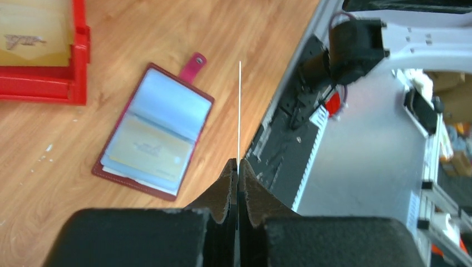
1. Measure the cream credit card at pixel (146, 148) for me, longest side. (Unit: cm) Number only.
9.0
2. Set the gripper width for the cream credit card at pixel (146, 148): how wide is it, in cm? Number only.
5.6
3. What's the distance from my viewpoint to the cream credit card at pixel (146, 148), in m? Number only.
0.296
